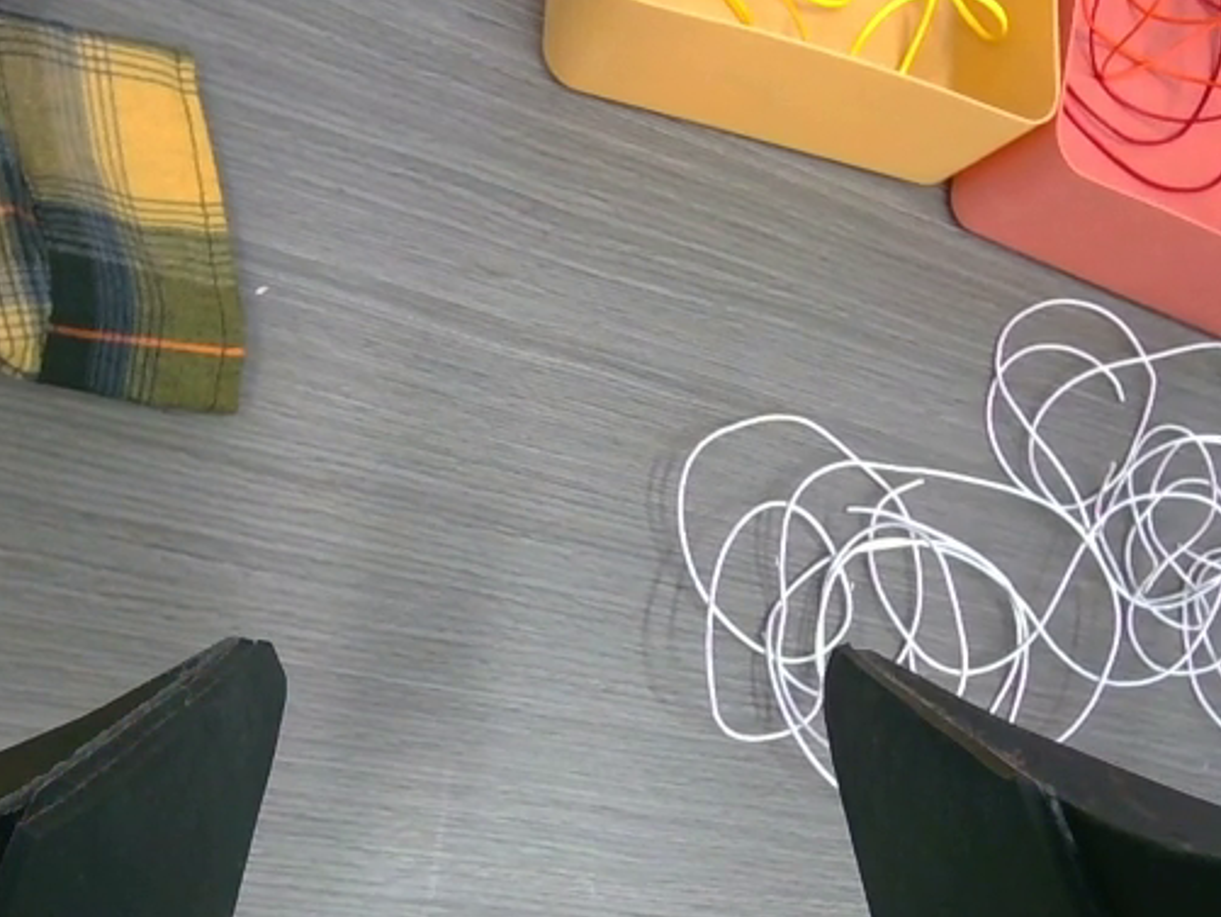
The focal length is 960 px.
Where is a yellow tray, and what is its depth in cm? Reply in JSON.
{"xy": [648, 40], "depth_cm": 30.8}
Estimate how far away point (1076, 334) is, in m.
0.41
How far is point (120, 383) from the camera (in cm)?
26.4
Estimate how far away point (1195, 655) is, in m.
0.43
